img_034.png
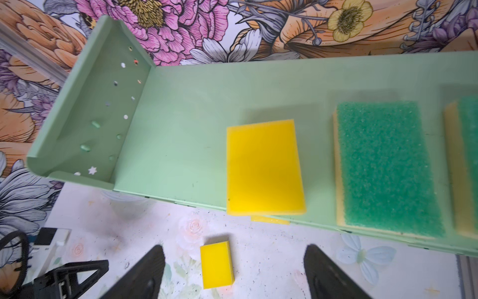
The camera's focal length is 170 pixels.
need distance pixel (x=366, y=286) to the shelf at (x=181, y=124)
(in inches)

Roughly 18.6 inches.

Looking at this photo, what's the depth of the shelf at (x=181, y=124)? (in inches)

Looks like 9.2 inches.

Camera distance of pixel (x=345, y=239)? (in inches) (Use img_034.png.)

Maybe 15.1 inches.

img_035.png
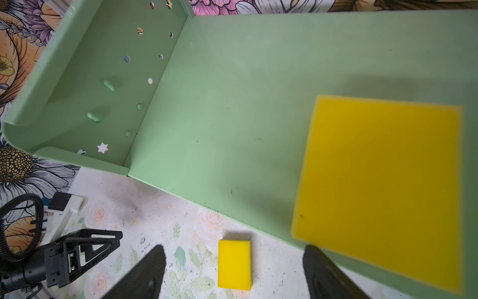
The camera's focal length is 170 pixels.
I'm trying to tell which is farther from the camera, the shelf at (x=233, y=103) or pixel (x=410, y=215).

Farther: the shelf at (x=233, y=103)

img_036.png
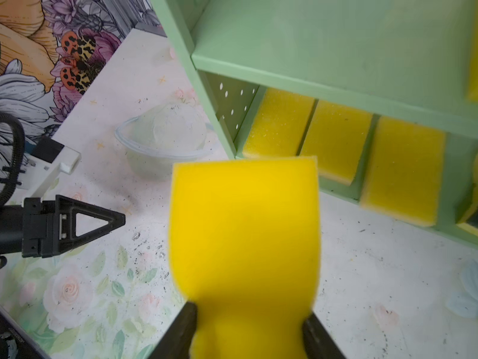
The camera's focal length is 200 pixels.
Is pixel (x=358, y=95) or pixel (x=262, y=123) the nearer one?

Pixel (x=358, y=95), it seems.

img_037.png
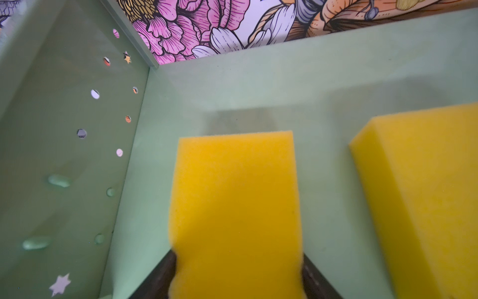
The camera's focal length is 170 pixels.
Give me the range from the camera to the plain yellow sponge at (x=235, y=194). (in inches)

3.4 inches or so.

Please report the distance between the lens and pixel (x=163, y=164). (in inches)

About 5.3 inches from the camera.

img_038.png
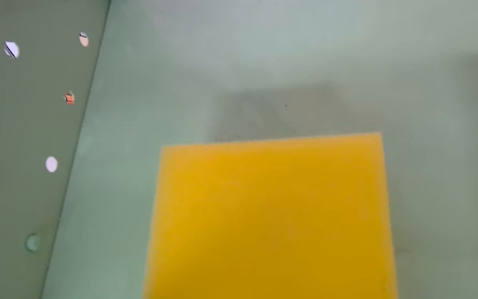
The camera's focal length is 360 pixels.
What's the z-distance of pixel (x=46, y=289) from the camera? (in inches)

5.5 inches from the camera.

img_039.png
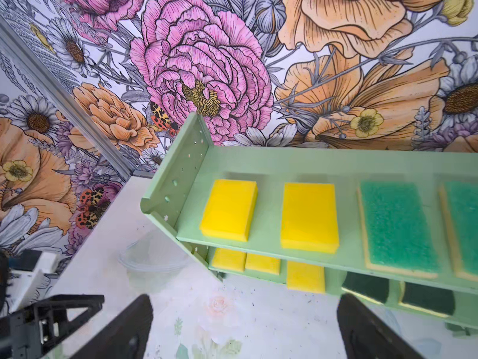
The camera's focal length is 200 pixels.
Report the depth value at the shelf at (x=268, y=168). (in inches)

Approximately 14.2 inches.

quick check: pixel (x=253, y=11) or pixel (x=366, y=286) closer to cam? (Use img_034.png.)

pixel (x=253, y=11)

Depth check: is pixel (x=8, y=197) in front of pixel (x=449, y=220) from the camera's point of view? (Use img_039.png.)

no

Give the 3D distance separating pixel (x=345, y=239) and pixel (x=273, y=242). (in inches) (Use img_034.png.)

Best guess: 6.4 inches.

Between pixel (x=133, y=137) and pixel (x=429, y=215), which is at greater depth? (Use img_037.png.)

That would be pixel (x=133, y=137).

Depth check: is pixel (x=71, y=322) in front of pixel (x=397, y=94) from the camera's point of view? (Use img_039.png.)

yes

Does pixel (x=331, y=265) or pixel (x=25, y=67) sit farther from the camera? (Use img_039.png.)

It's pixel (x=25, y=67).

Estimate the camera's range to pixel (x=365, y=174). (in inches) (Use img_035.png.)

The depth is 3.5 inches.

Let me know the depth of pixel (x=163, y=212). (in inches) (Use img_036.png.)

Its depth is about 16.5 inches.

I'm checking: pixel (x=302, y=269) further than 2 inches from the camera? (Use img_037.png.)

yes

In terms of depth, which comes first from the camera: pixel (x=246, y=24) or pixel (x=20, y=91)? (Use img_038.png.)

Pixel (x=20, y=91) is closer to the camera.

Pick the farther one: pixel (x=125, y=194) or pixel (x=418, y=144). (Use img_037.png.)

I think pixel (x=125, y=194).

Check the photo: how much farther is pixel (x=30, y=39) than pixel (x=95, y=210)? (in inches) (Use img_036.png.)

9.4 inches more distance.

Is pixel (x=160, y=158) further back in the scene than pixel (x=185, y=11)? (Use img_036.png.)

yes

